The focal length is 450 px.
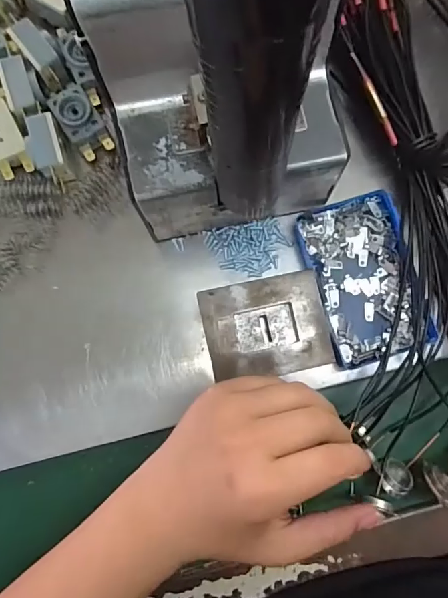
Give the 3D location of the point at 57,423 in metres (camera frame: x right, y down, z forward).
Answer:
(-0.111, 0.085, 0.311)

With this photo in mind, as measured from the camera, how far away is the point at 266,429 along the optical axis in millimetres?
224

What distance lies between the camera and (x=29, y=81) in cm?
32.9

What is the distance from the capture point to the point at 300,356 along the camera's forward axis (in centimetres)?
28.7

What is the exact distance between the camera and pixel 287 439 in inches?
8.72

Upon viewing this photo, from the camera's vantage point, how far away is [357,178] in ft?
1.123

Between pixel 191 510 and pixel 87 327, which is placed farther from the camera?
pixel 87 327

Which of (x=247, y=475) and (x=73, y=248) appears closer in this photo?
(x=247, y=475)

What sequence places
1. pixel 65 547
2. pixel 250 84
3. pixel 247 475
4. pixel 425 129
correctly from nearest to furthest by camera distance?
1. pixel 250 84
2. pixel 247 475
3. pixel 65 547
4. pixel 425 129

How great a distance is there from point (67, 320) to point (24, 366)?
41mm

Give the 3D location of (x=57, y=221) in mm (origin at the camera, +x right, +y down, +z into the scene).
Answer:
(-114, -53, 330)

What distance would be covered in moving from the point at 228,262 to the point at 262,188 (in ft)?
0.370

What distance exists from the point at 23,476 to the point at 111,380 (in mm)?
88

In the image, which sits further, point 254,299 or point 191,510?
point 254,299

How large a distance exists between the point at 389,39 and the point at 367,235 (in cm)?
13.3

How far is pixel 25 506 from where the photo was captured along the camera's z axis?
317 mm

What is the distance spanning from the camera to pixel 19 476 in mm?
312

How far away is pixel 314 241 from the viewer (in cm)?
31.7

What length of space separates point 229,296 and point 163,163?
0.090m

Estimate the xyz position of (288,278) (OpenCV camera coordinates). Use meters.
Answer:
(0.044, -0.013, 0.295)

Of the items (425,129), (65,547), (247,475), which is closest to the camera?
(247,475)

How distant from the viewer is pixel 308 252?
315mm

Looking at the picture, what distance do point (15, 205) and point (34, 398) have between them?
0.432ft
